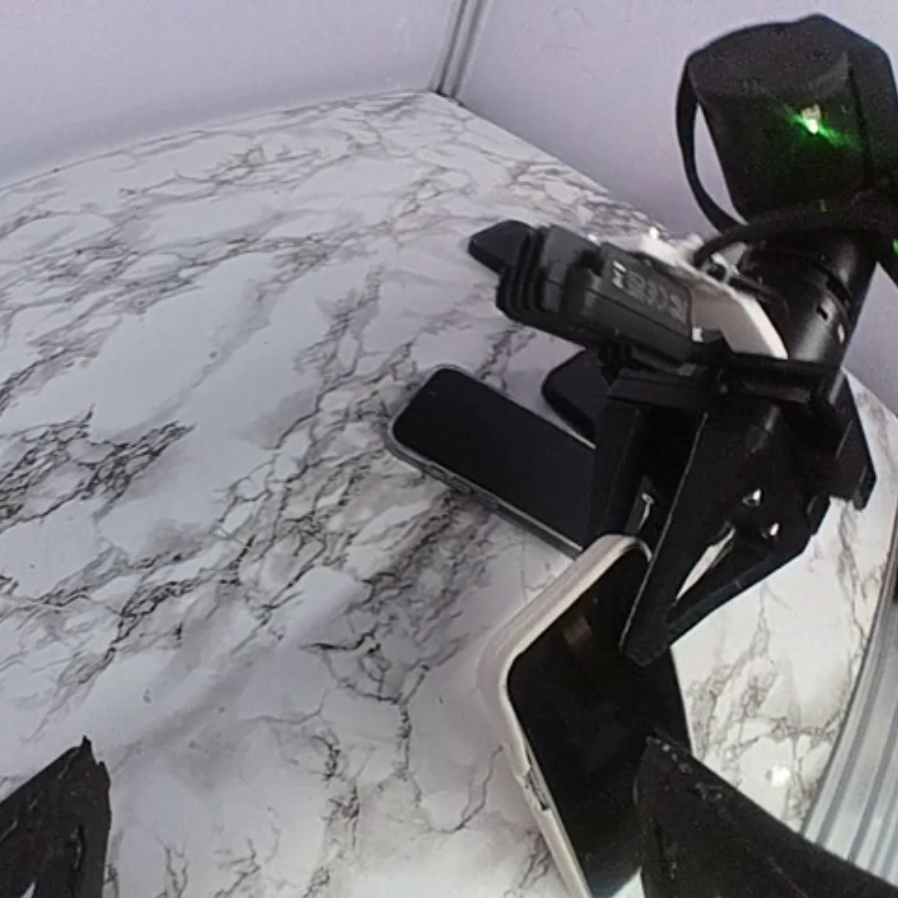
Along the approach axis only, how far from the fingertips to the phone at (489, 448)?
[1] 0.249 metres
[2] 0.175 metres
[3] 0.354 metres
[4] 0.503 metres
[1] 0.249 metres
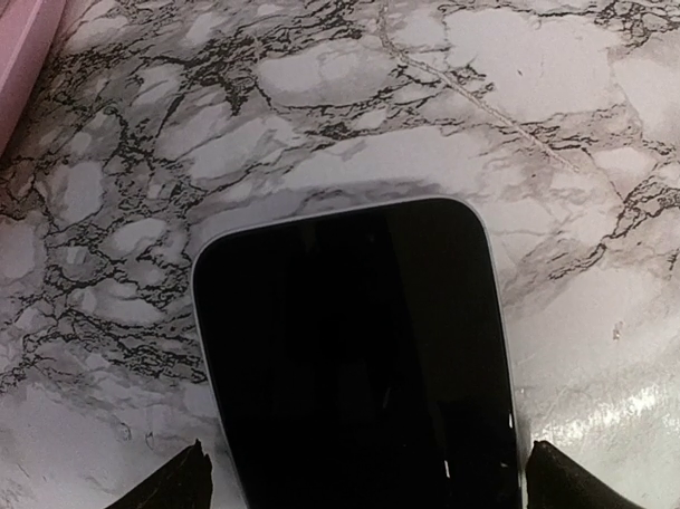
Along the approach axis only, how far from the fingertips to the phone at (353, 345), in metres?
0.016 metres
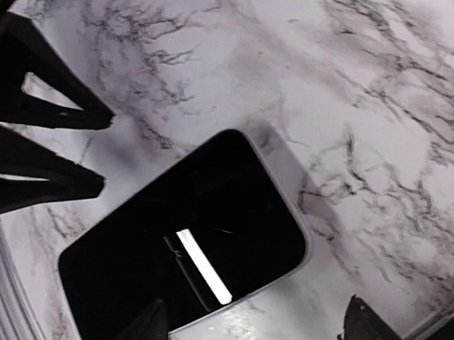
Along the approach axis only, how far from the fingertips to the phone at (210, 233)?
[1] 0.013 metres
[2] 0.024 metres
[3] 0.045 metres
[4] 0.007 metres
[3] 0.045 metres
